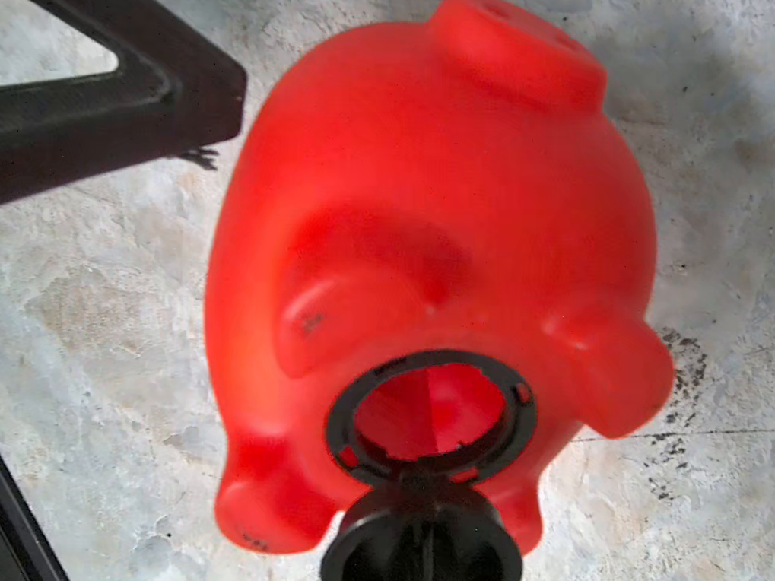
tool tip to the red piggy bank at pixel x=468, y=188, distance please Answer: 65 mm
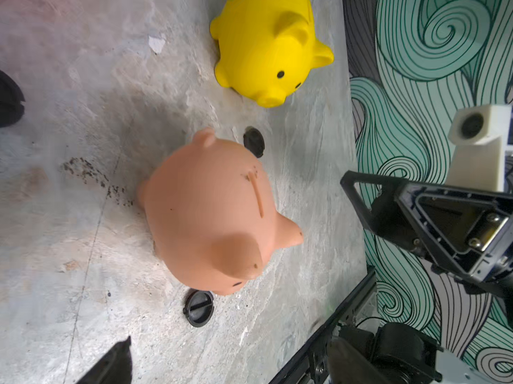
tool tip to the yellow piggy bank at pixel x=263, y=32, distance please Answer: 263 mm
